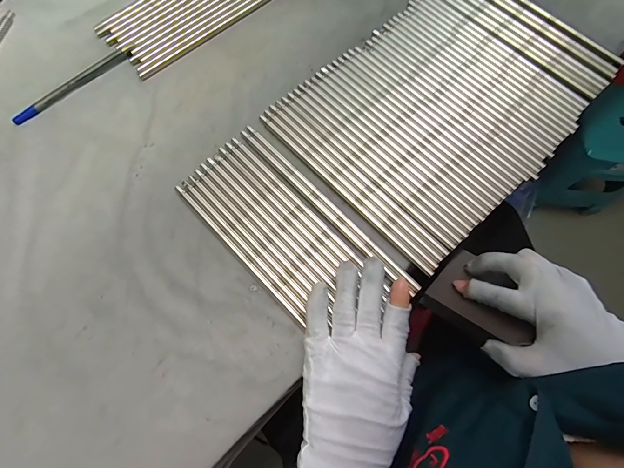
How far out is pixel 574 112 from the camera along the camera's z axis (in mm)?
338

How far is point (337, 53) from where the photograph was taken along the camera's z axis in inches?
14.47

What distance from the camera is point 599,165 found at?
0.87 metres

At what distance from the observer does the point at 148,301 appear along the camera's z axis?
11.83 inches

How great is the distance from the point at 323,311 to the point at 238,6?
358 mm

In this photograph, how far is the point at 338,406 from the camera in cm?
24.6

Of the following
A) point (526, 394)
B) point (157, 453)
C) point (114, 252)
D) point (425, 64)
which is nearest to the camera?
point (526, 394)

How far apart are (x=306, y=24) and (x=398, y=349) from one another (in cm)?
36.2

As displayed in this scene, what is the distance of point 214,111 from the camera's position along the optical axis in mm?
350

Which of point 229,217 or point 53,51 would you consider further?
point 53,51

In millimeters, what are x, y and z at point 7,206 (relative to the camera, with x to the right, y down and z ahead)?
(-284, -26, 326)

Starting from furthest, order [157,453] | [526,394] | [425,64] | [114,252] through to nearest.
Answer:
[425,64]
[114,252]
[157,453]
[526,394]

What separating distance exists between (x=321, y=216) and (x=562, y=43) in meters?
0.34

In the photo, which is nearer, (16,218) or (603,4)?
(16,218)

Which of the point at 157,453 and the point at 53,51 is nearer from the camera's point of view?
the point at 157,453

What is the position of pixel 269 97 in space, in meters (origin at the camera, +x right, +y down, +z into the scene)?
(-0.045, -0.144, 0.354)

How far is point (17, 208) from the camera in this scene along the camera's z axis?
1.070 feet

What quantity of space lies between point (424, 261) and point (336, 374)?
4.80 inches

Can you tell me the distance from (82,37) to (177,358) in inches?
14.55

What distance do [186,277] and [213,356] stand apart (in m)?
0.07

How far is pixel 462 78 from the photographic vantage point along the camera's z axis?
35.2 centimetres

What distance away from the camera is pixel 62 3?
38.9 centimetres

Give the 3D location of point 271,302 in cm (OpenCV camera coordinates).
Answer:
(-3.4, 5.9, 29.7)
